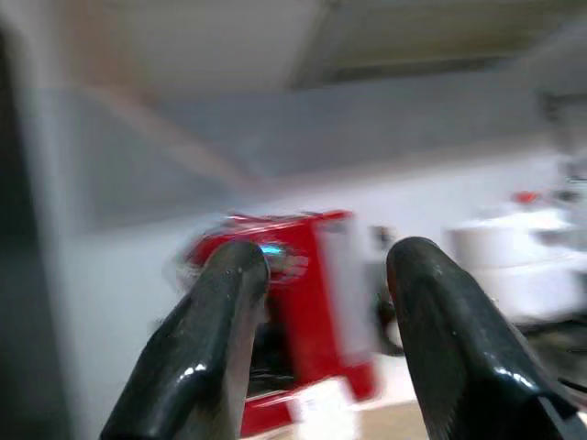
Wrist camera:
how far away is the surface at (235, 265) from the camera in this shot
Approx. 8.0 centimeters
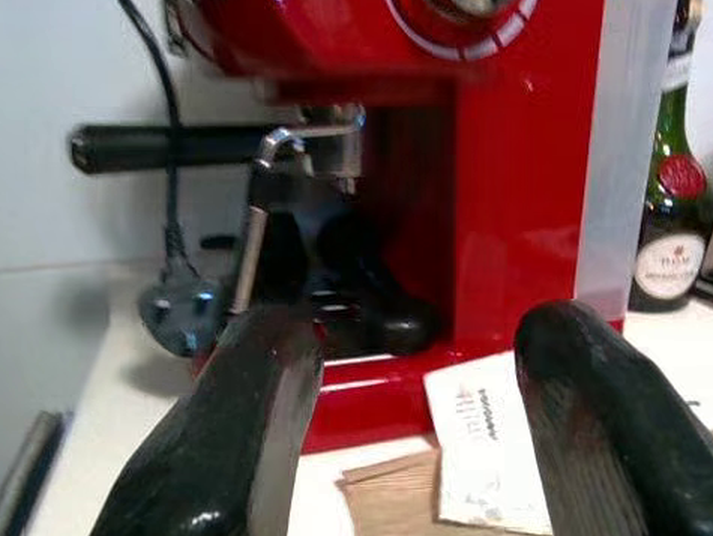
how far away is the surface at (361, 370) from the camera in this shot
Approx. 31.8 centimeters
